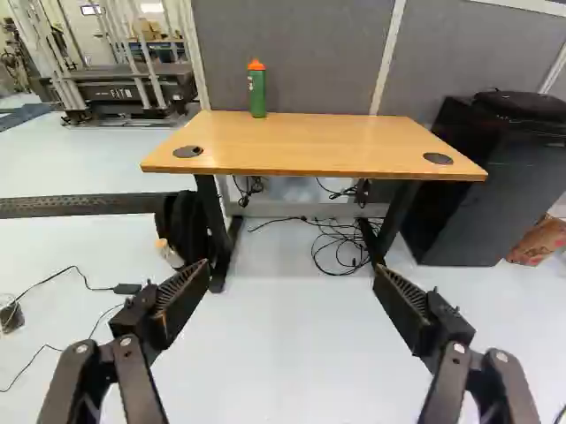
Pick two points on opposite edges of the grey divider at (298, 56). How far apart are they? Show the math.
Actual size ≈ 80.2 cm
Endpoints: (202, 56), (380, 56)
Size in pixels = 380 − 202 = 178 px
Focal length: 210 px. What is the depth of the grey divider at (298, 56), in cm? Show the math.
Depth = focal length × actual size ÷ size in pixels = 210 × 80.2 ÷ 178 = 94.6 cm
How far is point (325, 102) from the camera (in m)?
1.062
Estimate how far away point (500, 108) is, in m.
0.798
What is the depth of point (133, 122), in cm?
293.1
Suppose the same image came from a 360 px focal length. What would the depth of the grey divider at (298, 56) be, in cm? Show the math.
Depth = focal length × actual size ÷ size in pixels = 360 × 80.2 ÷ 178 = 162.2 cm
